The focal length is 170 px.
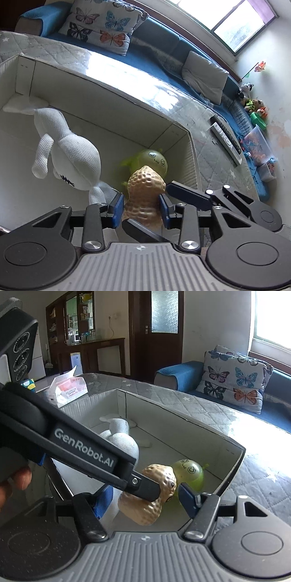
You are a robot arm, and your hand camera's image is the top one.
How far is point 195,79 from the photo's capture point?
1.673m

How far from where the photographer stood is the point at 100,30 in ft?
3.496

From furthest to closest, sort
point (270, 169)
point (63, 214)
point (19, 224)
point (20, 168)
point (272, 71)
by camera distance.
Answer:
point (272, 71), point (270, 169), point (20, 168), point (19, 224), point (63, 214)

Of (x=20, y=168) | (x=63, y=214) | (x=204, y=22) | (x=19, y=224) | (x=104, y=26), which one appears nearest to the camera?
(x=63, y=214)

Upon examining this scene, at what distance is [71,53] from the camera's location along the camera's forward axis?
1.060 ft

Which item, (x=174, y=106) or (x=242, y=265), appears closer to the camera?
(x=242, y=265)

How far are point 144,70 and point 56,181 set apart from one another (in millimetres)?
1259

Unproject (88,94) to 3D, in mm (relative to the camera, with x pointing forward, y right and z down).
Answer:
(202, -74, -68)

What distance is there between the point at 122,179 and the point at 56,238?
16.1 centimetres

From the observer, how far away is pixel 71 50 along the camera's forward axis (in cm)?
32.9

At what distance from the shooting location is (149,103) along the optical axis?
1.206 feet

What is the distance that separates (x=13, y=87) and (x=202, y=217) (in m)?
0.271

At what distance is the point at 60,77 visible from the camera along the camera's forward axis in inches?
7.09

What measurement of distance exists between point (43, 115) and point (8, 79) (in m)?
0.096

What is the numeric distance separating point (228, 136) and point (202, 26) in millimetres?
2400

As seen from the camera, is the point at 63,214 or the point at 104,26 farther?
the point at 104,26

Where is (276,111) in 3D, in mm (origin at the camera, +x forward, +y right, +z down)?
(1619, 1675, -471)

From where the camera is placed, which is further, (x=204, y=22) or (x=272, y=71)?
(x=204, y=22)

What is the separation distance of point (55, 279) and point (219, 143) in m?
0.499

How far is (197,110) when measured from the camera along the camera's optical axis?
50.9cm

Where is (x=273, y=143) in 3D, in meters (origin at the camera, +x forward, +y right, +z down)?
(1.599, 1.569, -0.053)

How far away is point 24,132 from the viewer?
0.170m

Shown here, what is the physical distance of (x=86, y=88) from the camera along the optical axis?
0.195 m
